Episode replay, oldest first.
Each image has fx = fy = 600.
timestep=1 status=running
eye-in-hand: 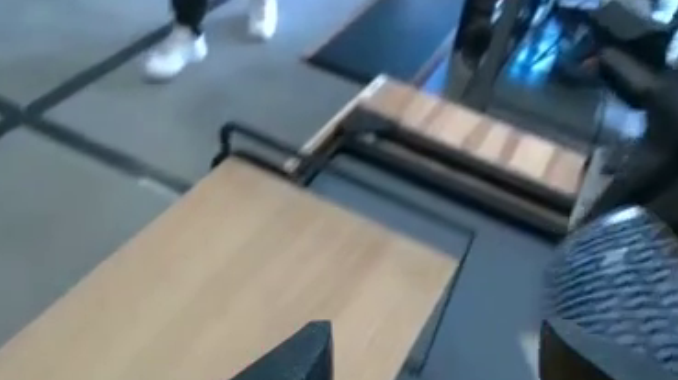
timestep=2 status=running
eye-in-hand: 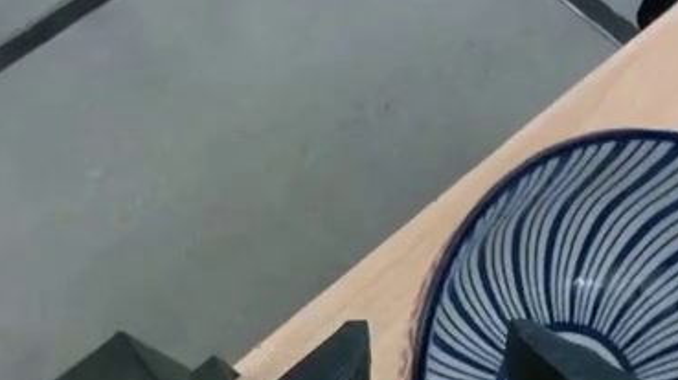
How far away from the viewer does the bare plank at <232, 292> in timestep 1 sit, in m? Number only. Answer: 0.38
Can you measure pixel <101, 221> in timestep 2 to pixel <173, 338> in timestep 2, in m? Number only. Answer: 0.32
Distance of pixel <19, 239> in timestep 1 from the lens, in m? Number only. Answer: 1.62
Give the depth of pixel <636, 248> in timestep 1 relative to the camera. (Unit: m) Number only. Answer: 0.21
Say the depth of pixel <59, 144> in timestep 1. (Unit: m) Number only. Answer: 1.94
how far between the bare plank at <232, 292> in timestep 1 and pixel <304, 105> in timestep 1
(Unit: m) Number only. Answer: 1.91
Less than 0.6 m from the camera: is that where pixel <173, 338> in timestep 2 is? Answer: No.
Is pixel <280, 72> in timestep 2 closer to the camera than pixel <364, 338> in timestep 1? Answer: No.
